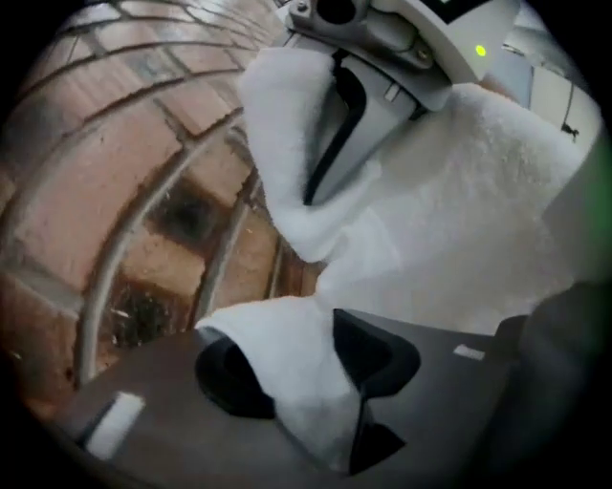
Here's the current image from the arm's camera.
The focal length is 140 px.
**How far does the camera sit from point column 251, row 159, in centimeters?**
It's about 14 centimeters away.

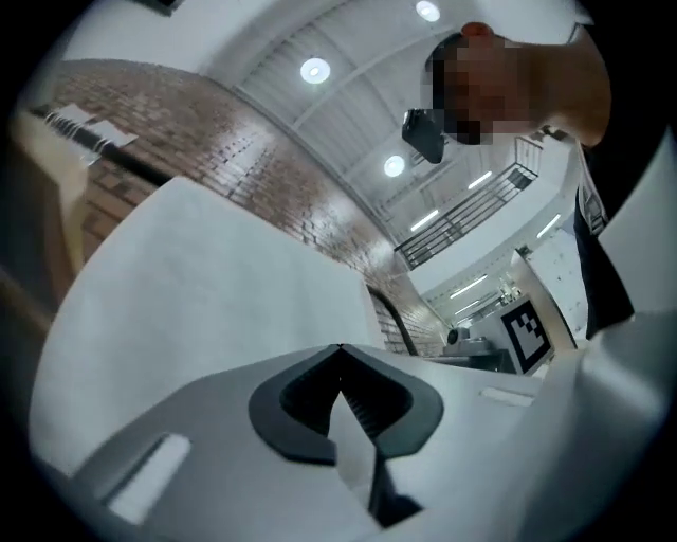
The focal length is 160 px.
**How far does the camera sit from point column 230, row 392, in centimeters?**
It's about 5 centimeters away.

